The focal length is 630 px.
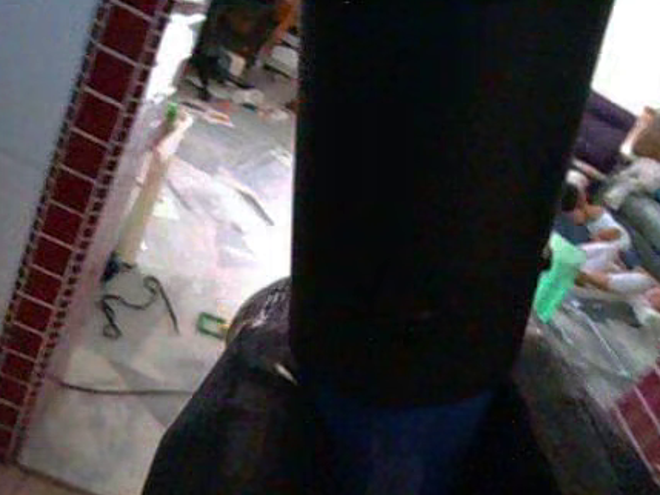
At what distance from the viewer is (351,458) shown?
6.9 cm

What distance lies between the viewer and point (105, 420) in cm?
107.4

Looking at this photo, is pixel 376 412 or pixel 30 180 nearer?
pixel 376 412

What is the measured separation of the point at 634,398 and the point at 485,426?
3.551ft

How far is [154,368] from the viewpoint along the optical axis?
48.57 inches

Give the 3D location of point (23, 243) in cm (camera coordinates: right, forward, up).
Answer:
(-37.6, 76.1, 0.4)

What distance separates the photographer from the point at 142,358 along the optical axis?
48.72 inches

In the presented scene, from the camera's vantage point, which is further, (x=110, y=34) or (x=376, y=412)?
(x=110, y=34)

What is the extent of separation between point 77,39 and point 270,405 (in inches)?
26.32

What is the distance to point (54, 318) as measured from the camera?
2.632ft

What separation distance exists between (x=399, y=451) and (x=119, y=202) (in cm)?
80.8

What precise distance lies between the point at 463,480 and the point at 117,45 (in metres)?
0.653

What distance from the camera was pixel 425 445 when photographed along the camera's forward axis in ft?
0.215

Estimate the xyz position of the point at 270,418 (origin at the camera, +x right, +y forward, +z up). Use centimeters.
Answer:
(-0.6, 6.3, -1.7)

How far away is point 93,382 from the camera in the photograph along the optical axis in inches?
44.55

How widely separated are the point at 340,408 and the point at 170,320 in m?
1.364

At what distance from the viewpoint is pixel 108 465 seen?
1.006 m

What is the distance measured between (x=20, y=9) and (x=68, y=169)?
169 mm

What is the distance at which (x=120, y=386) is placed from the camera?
3.793 ft

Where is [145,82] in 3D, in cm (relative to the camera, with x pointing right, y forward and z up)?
(-19.3, 65.8, 17.3)
